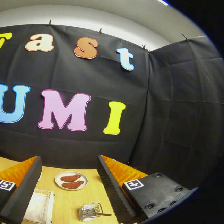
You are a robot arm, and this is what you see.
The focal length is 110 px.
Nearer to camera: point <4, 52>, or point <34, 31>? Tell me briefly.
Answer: Of point <4, 52> and point <34, 31>, nearest the camera position is point <4, 52>.
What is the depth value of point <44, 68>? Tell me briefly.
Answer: Relative to the camera, point <44, 68> sits at a depth of 61.3 cm.
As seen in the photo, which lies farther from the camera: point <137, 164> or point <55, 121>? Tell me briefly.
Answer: In this photo, of point <137, 164> and point <55, 121>, the more distant one is point <137, 164>.
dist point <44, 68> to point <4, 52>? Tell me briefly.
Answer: The 3D distance between point <44, 68> and point <4, 52> comes to 39.4 cm.
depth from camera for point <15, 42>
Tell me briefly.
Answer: The distance from the camera to point <15, 42> is 46.2 cm.
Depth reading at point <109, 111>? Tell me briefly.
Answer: Point <109, 111> appears at a camera distance of 88.2 cm.
